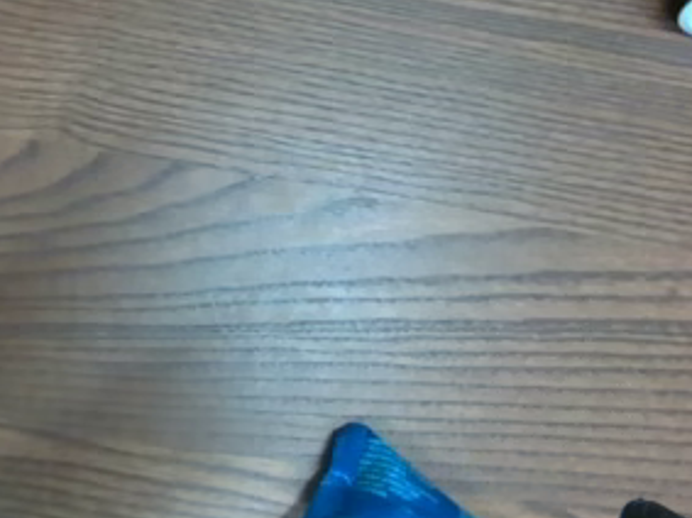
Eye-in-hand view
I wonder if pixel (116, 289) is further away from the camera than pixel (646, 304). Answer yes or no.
no
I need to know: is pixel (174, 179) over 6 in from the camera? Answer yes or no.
yes
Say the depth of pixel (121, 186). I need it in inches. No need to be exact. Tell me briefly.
About 13 in from the camera.
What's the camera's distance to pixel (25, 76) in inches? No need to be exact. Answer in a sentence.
Pixel (25, 76) sits about 13 in away.
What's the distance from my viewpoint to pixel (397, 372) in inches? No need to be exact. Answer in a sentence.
The depth is 14 in.
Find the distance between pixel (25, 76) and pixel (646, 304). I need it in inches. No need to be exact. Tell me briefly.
Close to 11 in.
